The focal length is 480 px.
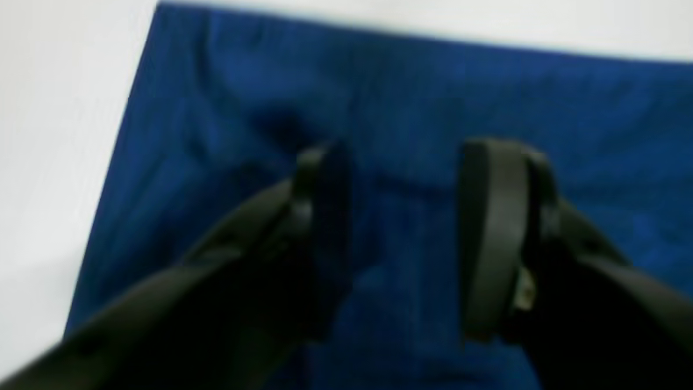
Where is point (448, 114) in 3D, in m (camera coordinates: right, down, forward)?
(0.041, -0.032, 0.184)

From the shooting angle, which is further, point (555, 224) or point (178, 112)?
point (178, 112)

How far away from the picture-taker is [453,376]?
0.192 m

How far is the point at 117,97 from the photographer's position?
160 mm

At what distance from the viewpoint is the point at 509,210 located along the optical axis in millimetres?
85

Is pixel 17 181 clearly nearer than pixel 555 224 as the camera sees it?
No

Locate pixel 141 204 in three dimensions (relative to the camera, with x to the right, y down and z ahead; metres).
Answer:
(-0.064, 0.003, 0.163)

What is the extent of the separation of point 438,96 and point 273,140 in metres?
0.065

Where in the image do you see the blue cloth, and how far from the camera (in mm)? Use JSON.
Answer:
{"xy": [638, 180], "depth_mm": 205}

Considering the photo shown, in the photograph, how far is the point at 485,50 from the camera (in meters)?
0.185

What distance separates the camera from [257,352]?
9.2cm

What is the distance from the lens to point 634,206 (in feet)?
0.670

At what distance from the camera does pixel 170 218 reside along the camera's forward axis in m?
0.165

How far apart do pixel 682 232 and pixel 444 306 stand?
0.418ft

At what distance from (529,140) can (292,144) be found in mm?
97

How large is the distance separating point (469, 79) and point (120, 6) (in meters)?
0.121

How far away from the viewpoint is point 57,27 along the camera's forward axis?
15.5 cm
